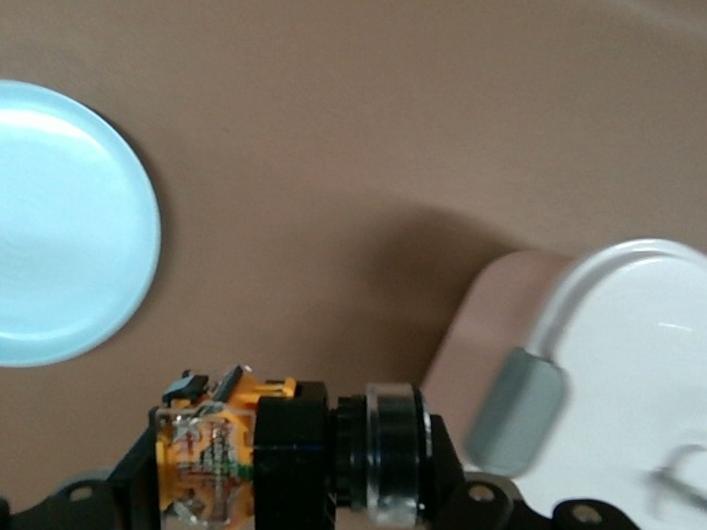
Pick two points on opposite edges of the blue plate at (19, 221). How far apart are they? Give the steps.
Real size ≈ 18.8 cm
Edge pixels: (24, 83), (24, 367)
Size in the image = 367 − 83 = 284 px
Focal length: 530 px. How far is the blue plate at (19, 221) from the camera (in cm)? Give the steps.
Depth = focal length × real size ÷ size in the image = 530 × 18.8 ÷ 284 = 35.1 cm
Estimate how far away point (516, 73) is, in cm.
40.6
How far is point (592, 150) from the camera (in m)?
0.426
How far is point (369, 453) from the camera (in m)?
0.127
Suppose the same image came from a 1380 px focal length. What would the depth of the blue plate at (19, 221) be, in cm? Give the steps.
Depth = focal length × real size ÷ size in the image = 1380 × 18.8 ÷ 284 = 91.4 cm
